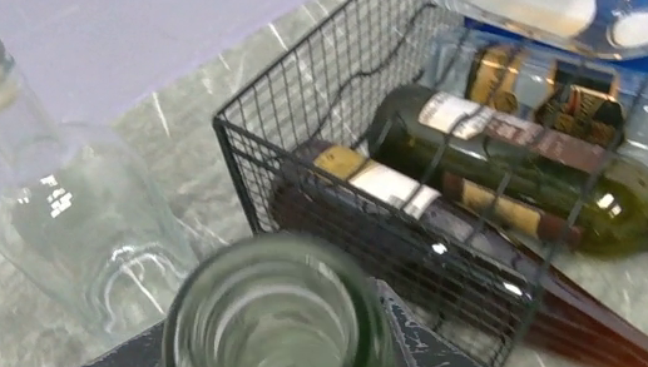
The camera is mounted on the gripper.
Of the two, the point at (573, 218) and the point at (582, 43), the farther is the point at (582, 43).
Of the point at (592, 189) and the point at (530, 110), the shallower in depth is the point at (592, 189).
The estimated distance from the point at (582, 43) to the point at (222, 103) is 32.1 cm.
The point at (222, 103) is at a depth of 53.8 cm.
Measured in 3D, the distance from the point at (62, 321) to the point at (530, 110) is 39.4 cm.
The z-distance from the camera to the point at (62, 321) is 40.4 cm.
Relative to the camera, the point at (639, 224) sits at a depth of 34.1 cm.
